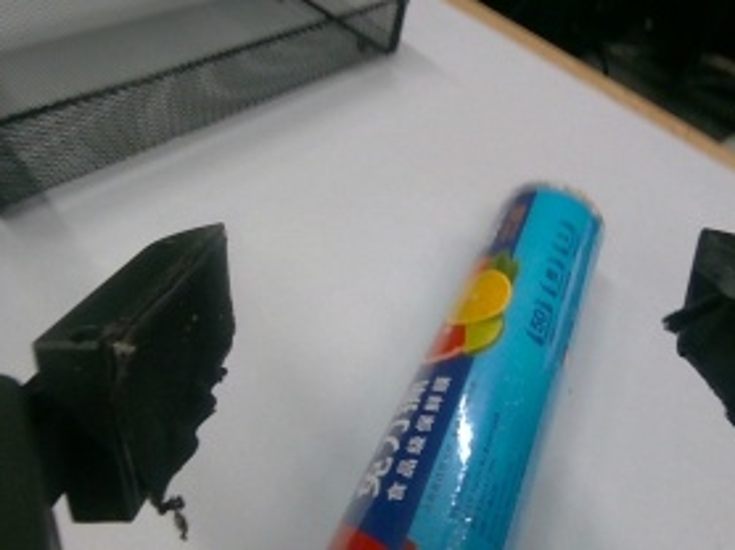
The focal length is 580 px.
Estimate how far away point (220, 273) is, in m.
0.080
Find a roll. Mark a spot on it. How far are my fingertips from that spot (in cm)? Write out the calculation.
Where the fingertips would meet: at (443, 265), depth ≈ 11.2 cm
Roll: at (495, 374), depth ≈ 21.6 cm
Ahead = object depth - fingertip depth = 21.6 - 11.2 = 10.4 cm
Right of the fingertips ≈ 2.8 cm
Down from the fingertips ≈ 4.7 cm
Straight-line distance = sqrt(ahead^2 + right^2 + down^2) = sqrt(10.4^2 + 2.8^2 + 4.7^2) = 11.8 cm
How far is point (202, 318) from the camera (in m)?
0.076
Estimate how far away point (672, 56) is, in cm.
202.9
